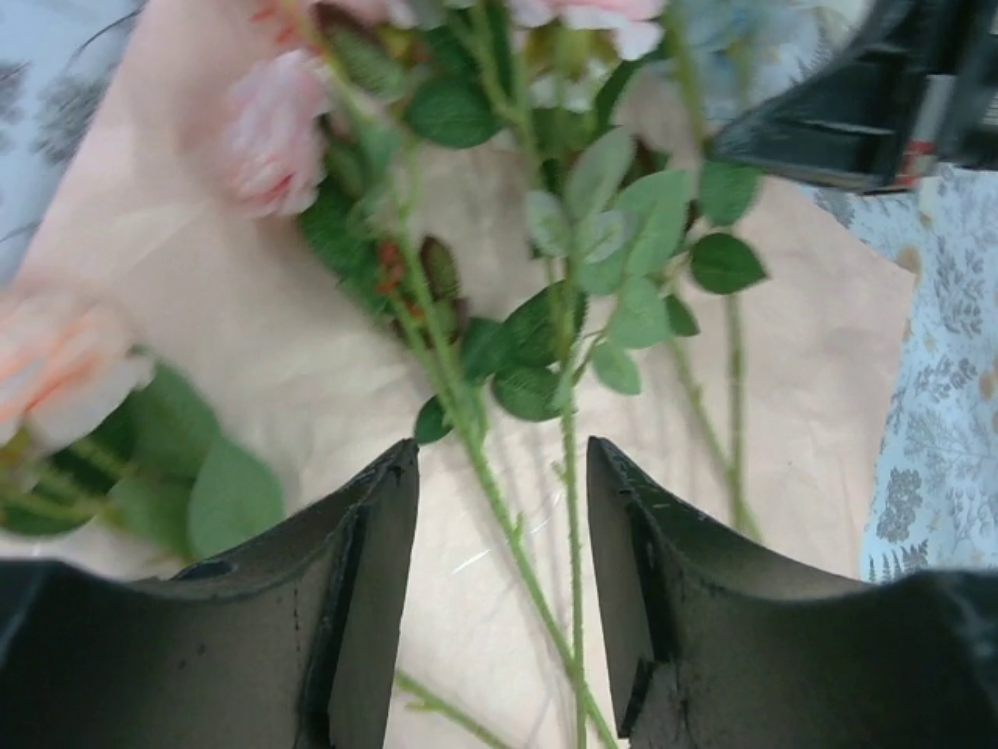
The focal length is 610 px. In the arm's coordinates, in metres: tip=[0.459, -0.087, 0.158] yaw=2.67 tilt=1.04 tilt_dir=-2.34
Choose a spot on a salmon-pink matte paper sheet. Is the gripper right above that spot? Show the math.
Salmon-pink matte paper sheet: at (226, 295)
Spot straight below the gripper: (356, 449)
Gap right in the image: about -0.057 m
Gap up in the image: about 0.064 m
Image right, in the arm's axes = (cos(yaw), sin(yaw)) = (cos(2.67), sin(2.67)) = (-0.891, 0.454)
Image up, in the arm's axes = (-sin(yaw), cos(yaw)) = (-0.454, -0.891)
Move = gap right * image right + gap up * image up = -0.057 * (-0.891, 0.454) + 0.064 * (-0.454, -0.891) = (0.022, -0.083) m
New position = tip + move = (0.459, -0.087) + (0.022, -0.083) = (0.481, -0.170) m
Length of the move = sqrt(0.022^2 + (-0.083)^2) = 0.086 m
Lined up (within 0.02 m)? 0.086 >= 0.02, so no
